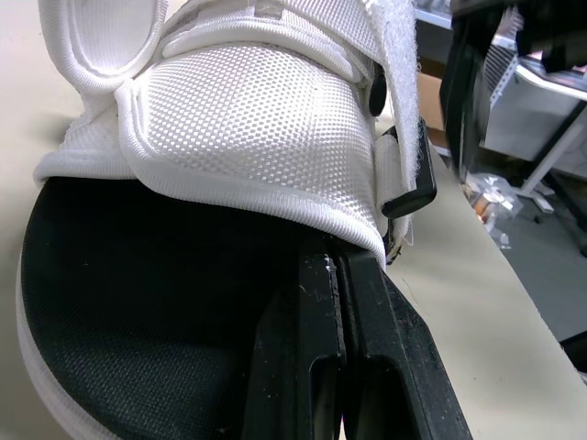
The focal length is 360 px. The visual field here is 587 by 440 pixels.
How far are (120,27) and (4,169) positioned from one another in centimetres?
7.6

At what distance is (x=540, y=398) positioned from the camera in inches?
4.49

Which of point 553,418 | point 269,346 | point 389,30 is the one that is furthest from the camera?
point 553,418

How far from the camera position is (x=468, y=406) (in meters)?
0.10

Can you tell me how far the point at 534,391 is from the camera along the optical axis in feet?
0.38

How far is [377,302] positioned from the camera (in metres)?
0.06

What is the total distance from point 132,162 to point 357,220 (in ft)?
0.16

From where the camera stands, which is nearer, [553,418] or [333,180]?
[333,180]

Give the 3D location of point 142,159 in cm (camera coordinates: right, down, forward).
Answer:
(-3.1, -1.2, 7.4)

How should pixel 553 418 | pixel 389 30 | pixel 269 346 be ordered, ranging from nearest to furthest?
pixel 269 346 → pixel 389 30 → pixel 553 418

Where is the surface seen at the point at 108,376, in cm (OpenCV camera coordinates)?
(-3.8, 3.2, 7.2)

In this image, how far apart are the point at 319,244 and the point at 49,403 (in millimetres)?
61

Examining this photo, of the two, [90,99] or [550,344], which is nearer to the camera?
[90,99]

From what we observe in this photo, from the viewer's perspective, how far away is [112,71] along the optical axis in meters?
0.08

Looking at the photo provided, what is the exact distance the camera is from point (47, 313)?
3.02 inches

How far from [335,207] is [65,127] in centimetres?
13.2

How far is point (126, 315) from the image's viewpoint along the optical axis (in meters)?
0.08

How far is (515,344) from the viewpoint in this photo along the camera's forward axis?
0.424ft

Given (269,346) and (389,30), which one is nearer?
(269,346)

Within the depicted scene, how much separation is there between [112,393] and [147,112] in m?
0.06

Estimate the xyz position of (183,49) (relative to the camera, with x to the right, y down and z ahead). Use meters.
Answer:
(-0.028, -0.042, 0.088)

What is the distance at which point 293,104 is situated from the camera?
87mm

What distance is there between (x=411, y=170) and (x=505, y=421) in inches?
3.17
